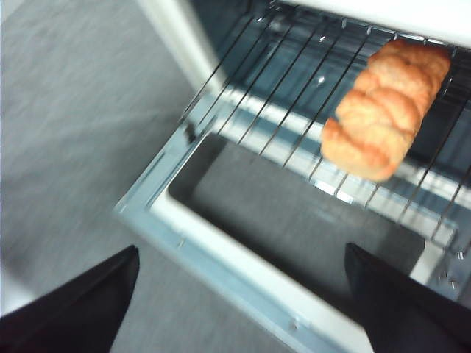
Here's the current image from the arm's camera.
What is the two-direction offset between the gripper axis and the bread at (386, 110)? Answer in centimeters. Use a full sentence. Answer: In the end effector's frame, pointing the fingers straight at the bread at (386, 110) calls for a shift of 9.3 cm to the right and 3.3 cm up.
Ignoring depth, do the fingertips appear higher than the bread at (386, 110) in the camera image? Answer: No.
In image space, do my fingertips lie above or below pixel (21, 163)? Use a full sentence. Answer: The fingertips appear below pixel (21, 163) in the photo.
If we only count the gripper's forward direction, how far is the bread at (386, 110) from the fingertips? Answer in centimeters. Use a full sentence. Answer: Along the tool axis, the bread at (386, 110) sits beyond the tool tip by 11.1 cm.
